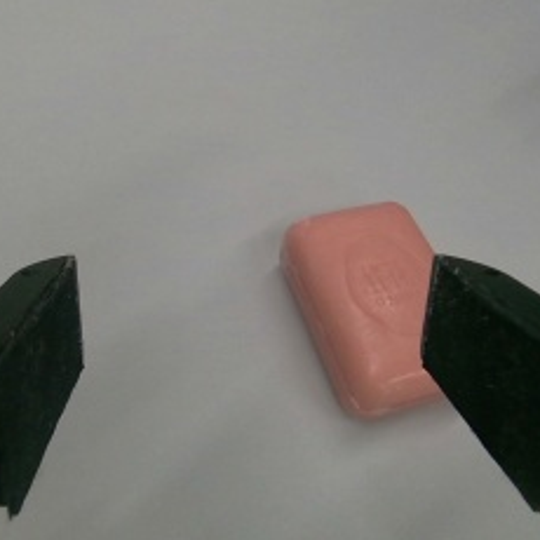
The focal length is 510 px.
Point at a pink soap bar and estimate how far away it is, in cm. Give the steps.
Location: (355, 252)
Edges: (342, 212), (404, 406)
Size in pixels = sqrt((404 - 342)**2 + (406 - 212)**2) = 204 px
Real size ~ 7.5 cm
Distance from the camera = focal length * real size / size in pixels = 510 * 7.5 / 204 = 18.8 cm
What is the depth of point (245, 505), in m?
0.166
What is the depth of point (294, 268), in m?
0.197
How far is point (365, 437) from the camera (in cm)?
18.0
